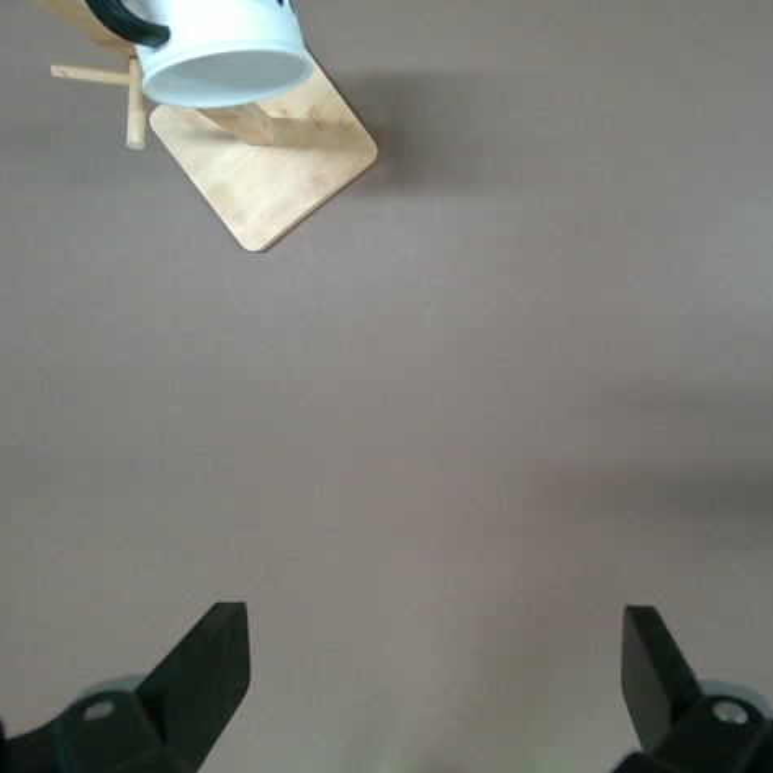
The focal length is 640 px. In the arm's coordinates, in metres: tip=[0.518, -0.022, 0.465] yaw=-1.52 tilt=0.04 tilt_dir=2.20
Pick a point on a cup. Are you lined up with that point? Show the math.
Cup: pixel (223, 48)
Spot straight below the gripper: (482, 409)
Offset right in the image ≈ -0.118 m
Offset up in the image ≈ 0.223 m
Image right, in the arm's axes = (cos(yaw), sin(yaw)) = (cos(-1.52), sin(-1.52)) = (0.051, -0.999)
Image up, in the arm's axes = (-sin(yaw), cos(yaw)) = (0.999, 0.051)
Move = offset right × image right + offset up × image up = -0.118 × (0.051, -0.999) + 0.223 × (0.999, 0.051) = (0.217, 0.129) m
Goal = tip + move = (0.518, -0.022) + (0.217, 0.129) = (0.735, 0.107) m
Distance to move = √(0.217² + 0.129²) = 0.252 m
Lined up (within 0.02 m)? 0.252 ≥ 0.02, so no
